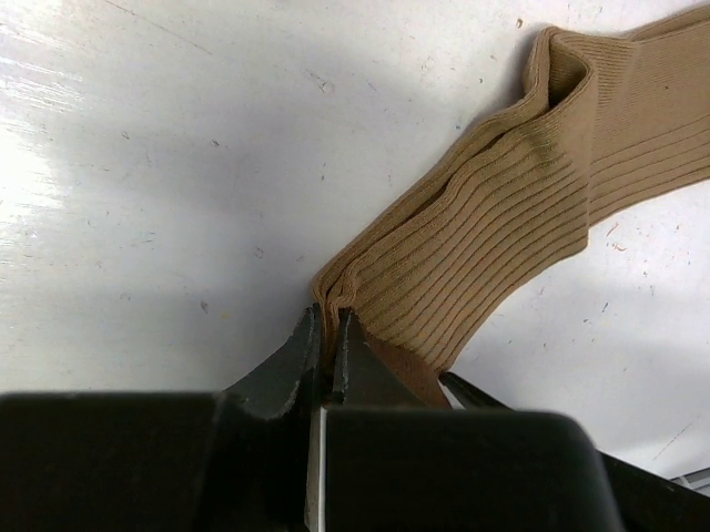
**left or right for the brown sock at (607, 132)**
right

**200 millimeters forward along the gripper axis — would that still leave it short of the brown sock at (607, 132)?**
nope

